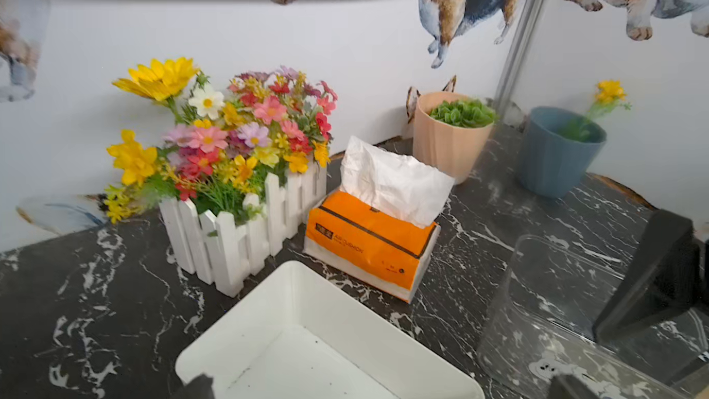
Which one, the white picket-fence flower planter or the tissue pack, is not the rightmost of the two?
Options: the white picket-fence flower planter | the tissue pack
Answer:
the white picket-fence flower planter
Which side, left or right, should the arm veer to deliberately nudge the white picket-fence flower planter?
Options: right | left
Answer:
left
